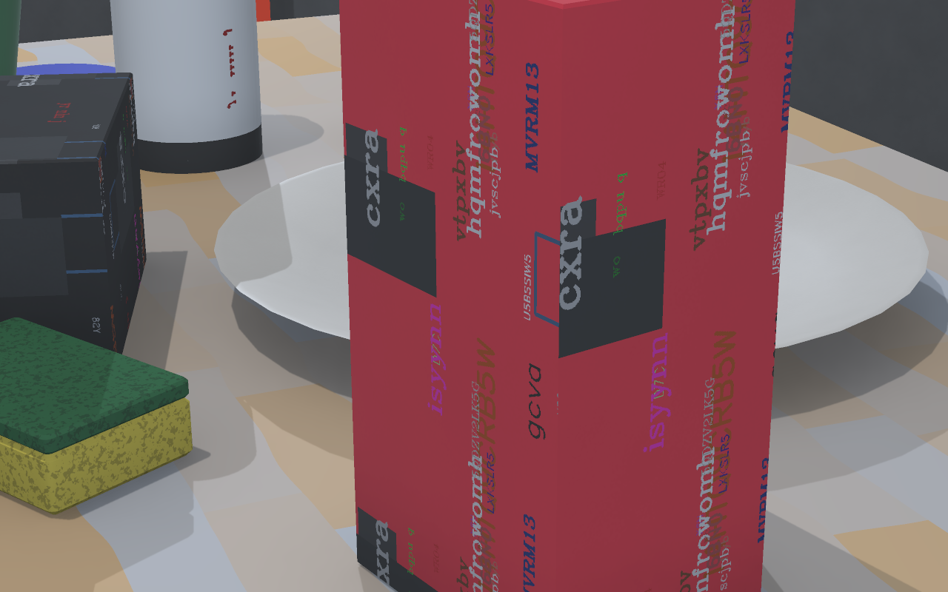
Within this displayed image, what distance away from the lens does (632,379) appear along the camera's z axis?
1.322 ft

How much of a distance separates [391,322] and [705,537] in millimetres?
93

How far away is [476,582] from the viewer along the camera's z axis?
43.5 centimetres

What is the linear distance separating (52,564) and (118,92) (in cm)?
23.1

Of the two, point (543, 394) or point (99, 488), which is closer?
point (543, 394)

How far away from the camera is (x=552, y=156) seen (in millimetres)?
374

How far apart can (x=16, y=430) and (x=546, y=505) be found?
182mm

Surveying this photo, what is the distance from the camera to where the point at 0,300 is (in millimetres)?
591

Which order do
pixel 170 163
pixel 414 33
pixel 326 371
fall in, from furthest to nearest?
pixel 170 163 → pixel 326 371 → pixel 414 33

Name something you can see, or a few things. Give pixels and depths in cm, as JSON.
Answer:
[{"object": "sponge", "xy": [81, 417], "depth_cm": 51.4}]

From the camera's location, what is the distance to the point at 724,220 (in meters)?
0.406

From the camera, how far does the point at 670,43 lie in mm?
380

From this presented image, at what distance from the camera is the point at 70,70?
1013 millimetres

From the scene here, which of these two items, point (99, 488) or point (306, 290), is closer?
point (99, 488)

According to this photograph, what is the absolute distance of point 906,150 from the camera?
3333mm

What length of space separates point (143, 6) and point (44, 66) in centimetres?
23.6

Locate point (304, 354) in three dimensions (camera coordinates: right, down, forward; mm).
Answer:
(-59, 20, 626)

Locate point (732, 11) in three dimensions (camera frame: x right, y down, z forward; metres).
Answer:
(0.056, -0.062, 0.389)
